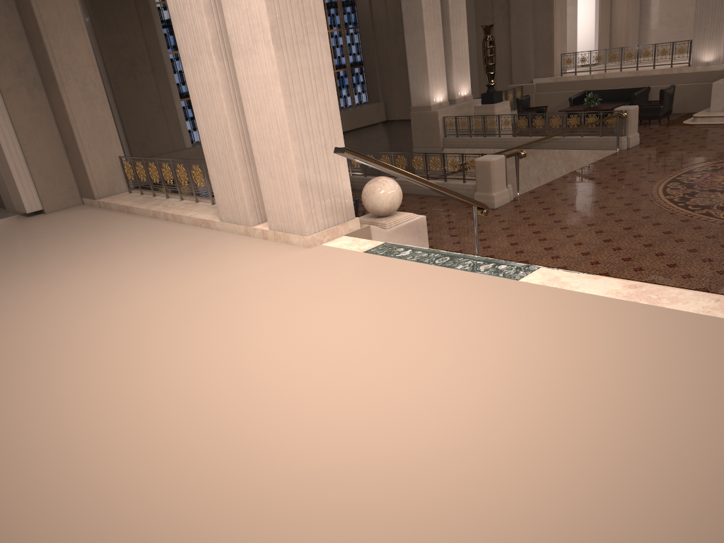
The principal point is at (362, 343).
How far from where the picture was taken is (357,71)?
78.0 feet

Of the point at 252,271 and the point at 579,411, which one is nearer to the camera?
the point at 579,411

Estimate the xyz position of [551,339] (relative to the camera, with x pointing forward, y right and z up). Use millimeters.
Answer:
(3969, 1205, 25)

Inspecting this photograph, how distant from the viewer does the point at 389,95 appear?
935 inches

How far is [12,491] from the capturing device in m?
3.29

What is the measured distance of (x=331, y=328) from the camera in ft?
15.1

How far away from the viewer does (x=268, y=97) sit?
6.09 meters

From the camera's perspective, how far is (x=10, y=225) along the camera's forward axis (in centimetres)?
1023

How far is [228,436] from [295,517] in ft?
2.81

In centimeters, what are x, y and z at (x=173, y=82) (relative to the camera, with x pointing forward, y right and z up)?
(1848, -559, 773)

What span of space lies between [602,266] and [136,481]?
6.15m

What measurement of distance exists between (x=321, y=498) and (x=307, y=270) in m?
3.36

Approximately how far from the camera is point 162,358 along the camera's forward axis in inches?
179

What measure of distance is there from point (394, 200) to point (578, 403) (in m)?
4.73

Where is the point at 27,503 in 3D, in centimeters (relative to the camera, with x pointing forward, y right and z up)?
(317, -170, -82)

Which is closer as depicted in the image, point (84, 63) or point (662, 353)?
point (662, 353)

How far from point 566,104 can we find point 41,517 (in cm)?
1899

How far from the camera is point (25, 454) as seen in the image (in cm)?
361

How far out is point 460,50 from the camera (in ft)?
55.0

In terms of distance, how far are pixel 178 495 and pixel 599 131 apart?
1552 centimetres

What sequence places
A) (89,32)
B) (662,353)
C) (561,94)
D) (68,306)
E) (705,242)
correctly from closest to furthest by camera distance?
(662,353) → (68,306) → (705,242) → (89,32) → (561,94)

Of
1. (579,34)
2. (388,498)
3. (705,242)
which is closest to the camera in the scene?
(388,498)

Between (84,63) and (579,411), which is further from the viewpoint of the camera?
(84,63)
